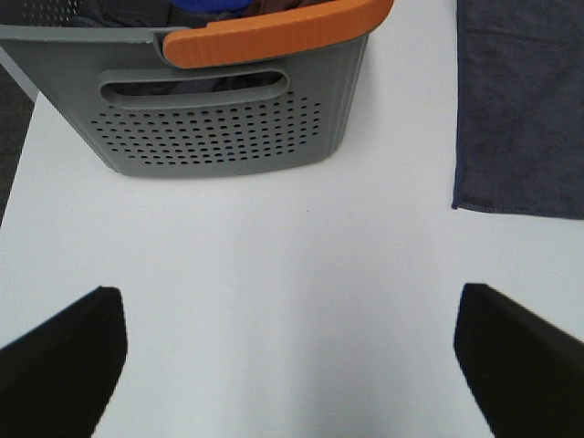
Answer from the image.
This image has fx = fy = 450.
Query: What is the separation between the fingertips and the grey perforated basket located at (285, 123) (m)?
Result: 0.245
